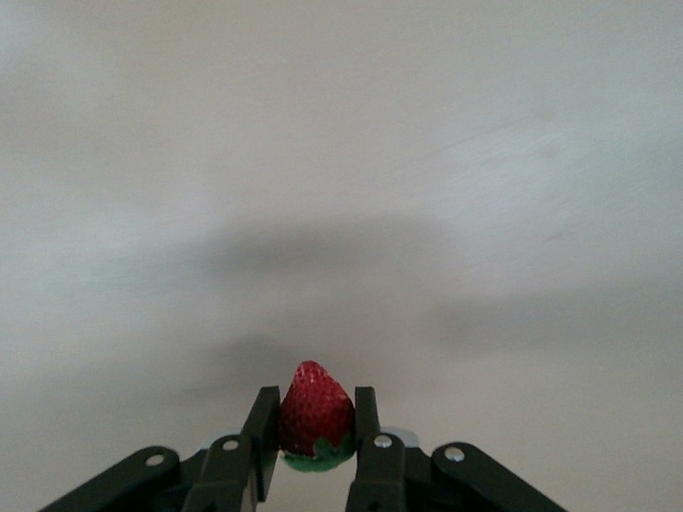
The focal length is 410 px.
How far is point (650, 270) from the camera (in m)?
0.23
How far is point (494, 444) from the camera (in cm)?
25.4
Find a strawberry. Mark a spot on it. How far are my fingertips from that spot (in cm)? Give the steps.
Where the fingertips would meet: at (317, 407), depth ≈ 16.4 cm
Strawberry: at (316, 421), depth ≈ 14.2 cm
Forward = object depth - fingertip depth = 14.2 - 16.4 = -2.2 cm
Right of the fingertips ≈ 0.1 cm
Down from the fingertips ≈ -0.3 cm
Straight-line distance = sqrt(forward^2 + right^2 + down^2) = sqrt((-2.2)^2 + 0.1^2 + (-0.3)^2) = 2.2 cm
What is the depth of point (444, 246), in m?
0.25
